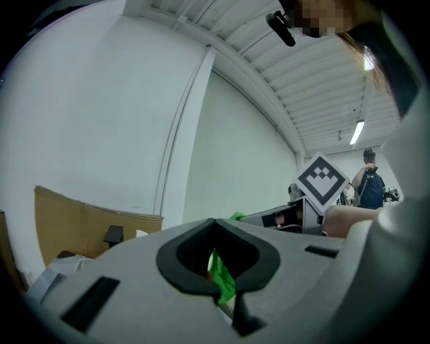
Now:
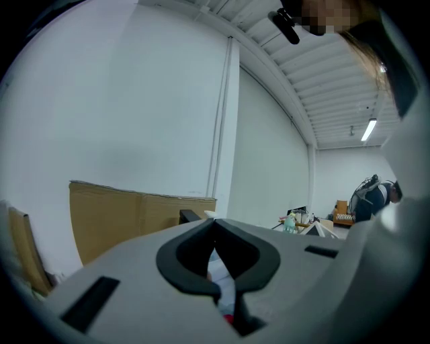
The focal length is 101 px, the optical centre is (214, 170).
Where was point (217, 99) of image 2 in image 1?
[176, 106]
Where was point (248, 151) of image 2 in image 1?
[221, 162]
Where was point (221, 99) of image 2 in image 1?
[180, 106]
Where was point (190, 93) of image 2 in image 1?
[144, 101]
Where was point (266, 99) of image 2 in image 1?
[246, 108]
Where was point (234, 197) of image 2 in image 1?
[203, 213]
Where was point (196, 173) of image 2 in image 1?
[140, 187]
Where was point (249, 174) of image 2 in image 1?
[223, 187]
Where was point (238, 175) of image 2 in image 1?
[208, 188]
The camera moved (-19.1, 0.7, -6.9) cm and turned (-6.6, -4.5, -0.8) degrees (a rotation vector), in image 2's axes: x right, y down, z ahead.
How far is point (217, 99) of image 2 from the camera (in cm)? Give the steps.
Match in image 1: (176, 106)
Lens distortion: too large to triangulate
Depth ~ 53.9 cm
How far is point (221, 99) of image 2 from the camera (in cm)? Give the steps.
Match in image 1: (180, 106)
Lens distortion: too large to triangulate
Depth ~ 54.7 cm
